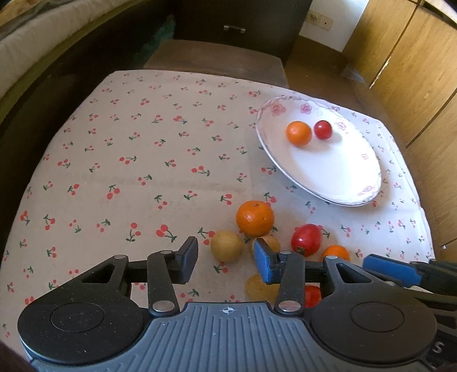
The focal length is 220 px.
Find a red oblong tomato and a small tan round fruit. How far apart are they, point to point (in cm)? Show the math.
Red oblong tomato: at (306, 239), depth ≈ 18.5 cm
Small tan round fruit: at (226, 246), depth ≈ 17.1 cm
Offset across the image ≈ 7.3 cm
Depth offset = 18.5 - 17.1 = 1.4 cm
Straight-line distance = √(offset across the image² + depth offset²) = √(7.3² + 1.4²) = 7.4 cm
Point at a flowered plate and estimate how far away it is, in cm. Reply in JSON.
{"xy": [328, 171], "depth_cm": 25.9}
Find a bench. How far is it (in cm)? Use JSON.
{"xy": [128, 160], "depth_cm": 21.5}
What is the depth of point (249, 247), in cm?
19.2
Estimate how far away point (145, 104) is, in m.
0.271
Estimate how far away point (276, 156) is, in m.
0.245
